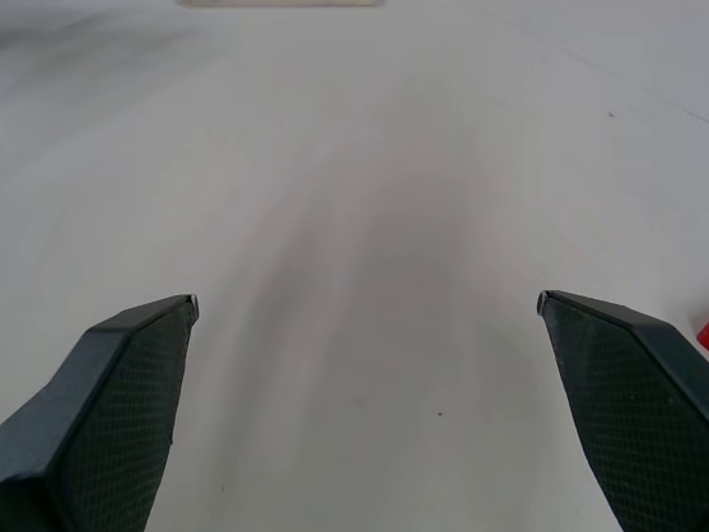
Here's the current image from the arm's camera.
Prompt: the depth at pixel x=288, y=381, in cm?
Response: 17.5

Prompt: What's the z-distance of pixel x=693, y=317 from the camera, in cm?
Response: 18.8

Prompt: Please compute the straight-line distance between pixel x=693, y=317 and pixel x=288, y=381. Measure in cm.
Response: 15.2

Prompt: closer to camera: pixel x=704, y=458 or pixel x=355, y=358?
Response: pixel x=704, y=458

